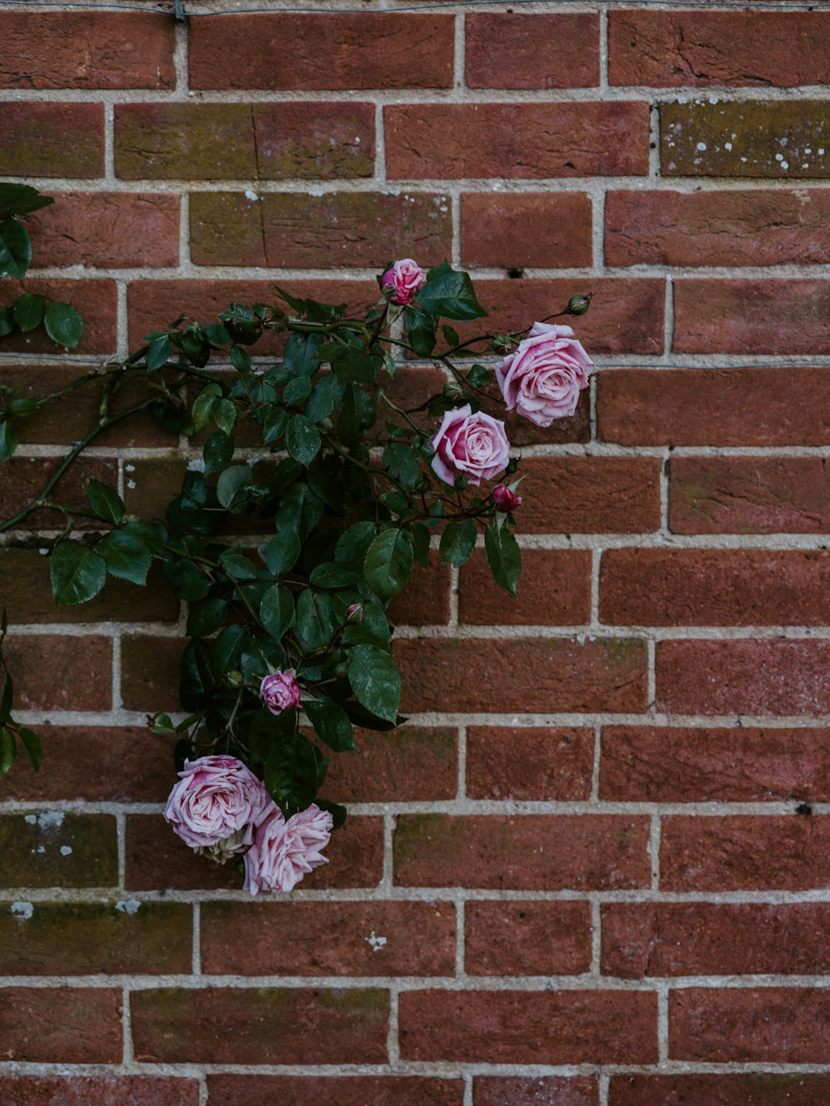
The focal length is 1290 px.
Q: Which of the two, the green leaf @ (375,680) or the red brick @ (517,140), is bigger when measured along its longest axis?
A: The red brick
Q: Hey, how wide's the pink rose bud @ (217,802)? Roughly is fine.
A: 3 in
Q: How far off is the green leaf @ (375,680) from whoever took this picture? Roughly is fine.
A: 38 in
